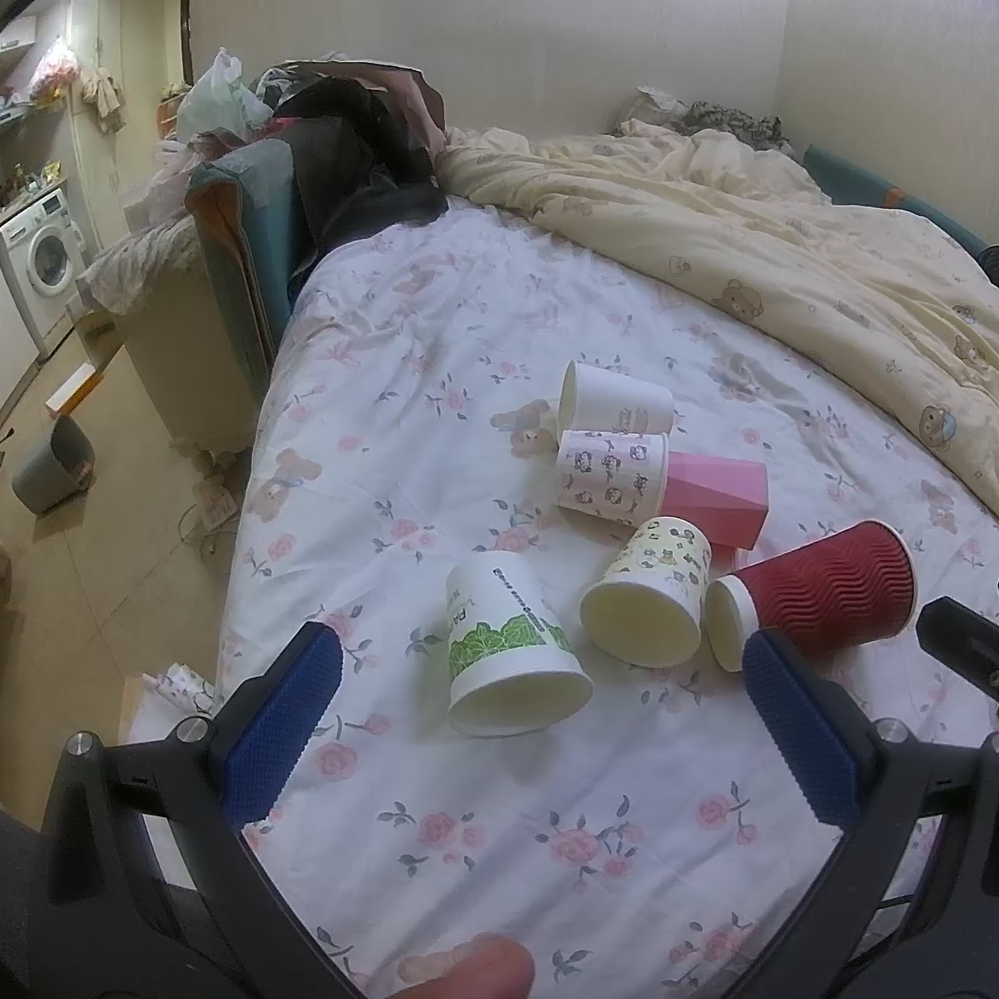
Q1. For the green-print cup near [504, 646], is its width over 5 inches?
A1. No.

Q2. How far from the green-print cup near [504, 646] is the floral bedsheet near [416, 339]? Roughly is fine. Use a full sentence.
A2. The distance of the floral bedsheet near [416, 339] from the green-print cup near [504, 646] is about 14 inches.

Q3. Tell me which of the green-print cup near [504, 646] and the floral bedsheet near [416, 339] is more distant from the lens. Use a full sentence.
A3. Comparing the green-print cup near [504, 646] with the floral bedsheet near [416, 339], the object at greater depth is the floral bedsheet.

